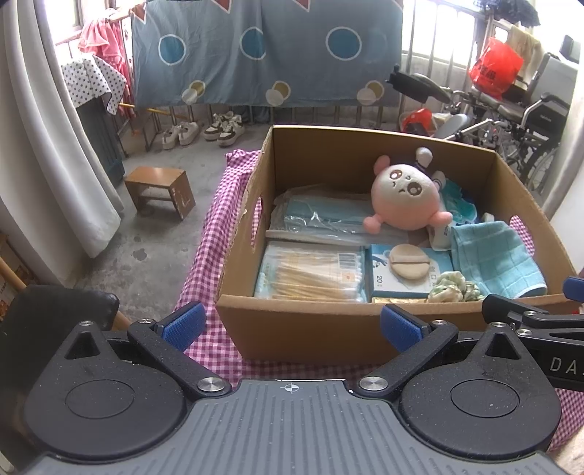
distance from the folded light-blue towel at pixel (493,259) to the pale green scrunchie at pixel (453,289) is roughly 5 inches
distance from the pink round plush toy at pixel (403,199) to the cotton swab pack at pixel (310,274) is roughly 6 inches
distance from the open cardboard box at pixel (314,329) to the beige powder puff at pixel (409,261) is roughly 6 inches
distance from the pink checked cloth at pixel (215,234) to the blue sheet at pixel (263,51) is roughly 56 inches
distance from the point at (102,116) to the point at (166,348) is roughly 57 inches
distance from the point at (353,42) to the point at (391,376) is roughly 65 inches
